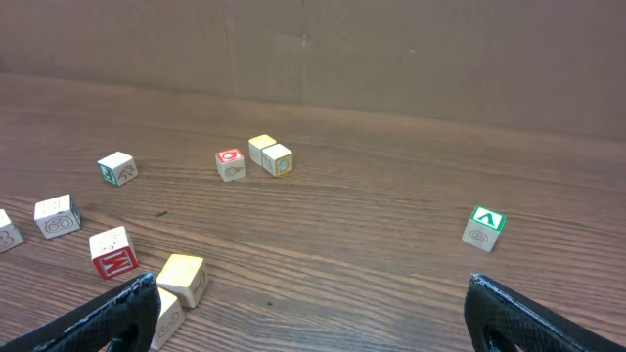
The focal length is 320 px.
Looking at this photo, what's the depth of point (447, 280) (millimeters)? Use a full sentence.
The z-distance from the camera to point (447, 280) is 300 millimeters.
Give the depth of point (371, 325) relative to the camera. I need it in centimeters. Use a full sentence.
Measured from the camera, point (371, 325) is 26.2 centimeters away.
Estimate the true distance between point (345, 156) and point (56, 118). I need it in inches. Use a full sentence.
The straight-line distance between point (345, 156) and point (56, 118) is 20.7 inches.
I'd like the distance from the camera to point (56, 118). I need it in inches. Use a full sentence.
Seen from the camera, point (56, 118) lies at a depth of 22.4 inches.
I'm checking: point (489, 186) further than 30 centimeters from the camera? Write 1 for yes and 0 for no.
1
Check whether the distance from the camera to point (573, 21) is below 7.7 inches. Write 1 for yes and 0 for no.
0
